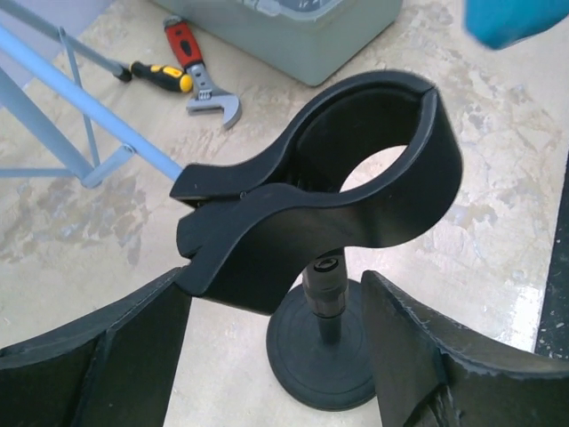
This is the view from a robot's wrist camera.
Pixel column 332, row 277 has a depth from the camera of 0.19 m.
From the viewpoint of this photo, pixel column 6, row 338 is 0.37 m away.
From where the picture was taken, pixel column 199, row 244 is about 0.14 m away.
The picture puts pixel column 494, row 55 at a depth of 0.47 m.
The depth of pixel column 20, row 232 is 0.43 m.
